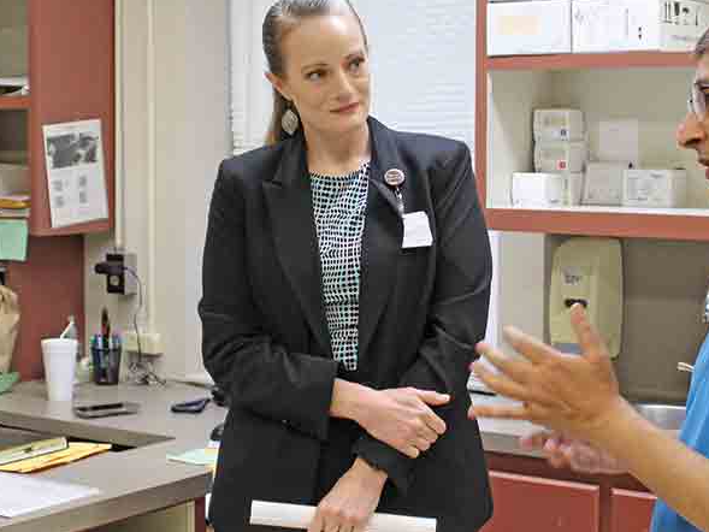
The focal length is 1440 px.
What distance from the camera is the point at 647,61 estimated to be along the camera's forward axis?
10.7 ft

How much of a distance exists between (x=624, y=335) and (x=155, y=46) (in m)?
1.69

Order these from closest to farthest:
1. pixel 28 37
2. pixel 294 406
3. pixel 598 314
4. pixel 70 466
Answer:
1. pixel 294 406
2. pixel 70 466
3. pixel 598 314
4. pixel 28 37

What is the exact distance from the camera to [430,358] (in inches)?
93.9

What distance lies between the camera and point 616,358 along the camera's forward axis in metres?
3.71

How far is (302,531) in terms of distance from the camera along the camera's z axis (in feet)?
7.93

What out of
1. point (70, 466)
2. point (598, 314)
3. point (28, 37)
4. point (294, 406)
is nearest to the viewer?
point (294, 406)

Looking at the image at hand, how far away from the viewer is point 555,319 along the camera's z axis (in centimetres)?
365

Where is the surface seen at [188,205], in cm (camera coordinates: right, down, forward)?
(-51, -18, 438)

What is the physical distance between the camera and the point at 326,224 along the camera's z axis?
2442 mm

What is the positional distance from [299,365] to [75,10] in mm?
2307

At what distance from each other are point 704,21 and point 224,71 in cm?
162

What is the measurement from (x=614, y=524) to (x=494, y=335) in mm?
944

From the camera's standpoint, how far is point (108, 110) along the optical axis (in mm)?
4449

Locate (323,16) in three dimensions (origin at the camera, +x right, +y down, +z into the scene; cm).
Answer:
(-5, -41, 239)

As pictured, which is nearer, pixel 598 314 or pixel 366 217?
pixel 366 217

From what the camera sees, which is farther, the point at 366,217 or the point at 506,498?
the point at 506,498

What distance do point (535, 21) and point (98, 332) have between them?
1832mm

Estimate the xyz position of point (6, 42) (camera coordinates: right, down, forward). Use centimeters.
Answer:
(-112, -72, 465)

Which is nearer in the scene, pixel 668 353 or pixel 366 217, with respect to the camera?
pixel 366 217

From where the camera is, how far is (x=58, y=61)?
4.28 meters

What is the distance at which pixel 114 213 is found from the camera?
4466mm

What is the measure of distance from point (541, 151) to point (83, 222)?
1.50 m
